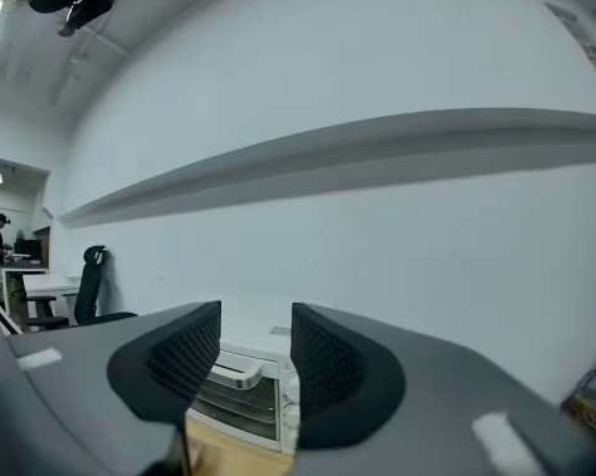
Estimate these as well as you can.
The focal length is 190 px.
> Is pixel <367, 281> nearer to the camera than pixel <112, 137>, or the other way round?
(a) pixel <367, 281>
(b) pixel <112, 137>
a
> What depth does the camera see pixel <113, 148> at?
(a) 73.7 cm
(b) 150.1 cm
a
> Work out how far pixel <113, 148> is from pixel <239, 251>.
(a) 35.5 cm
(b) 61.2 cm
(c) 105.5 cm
c
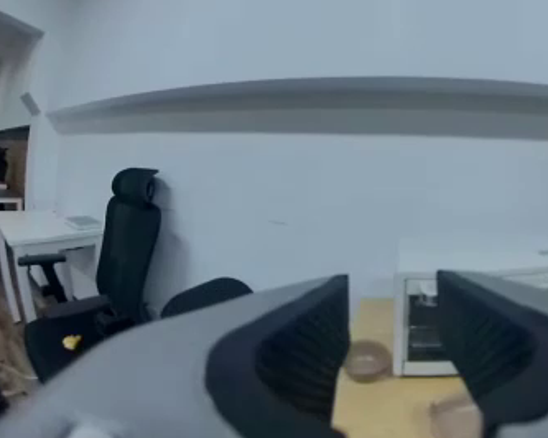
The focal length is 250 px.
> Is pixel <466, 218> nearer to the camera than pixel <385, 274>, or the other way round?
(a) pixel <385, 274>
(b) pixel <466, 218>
b
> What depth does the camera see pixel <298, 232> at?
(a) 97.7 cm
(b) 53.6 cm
a
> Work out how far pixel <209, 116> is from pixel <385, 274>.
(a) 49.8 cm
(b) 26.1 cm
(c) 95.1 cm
c
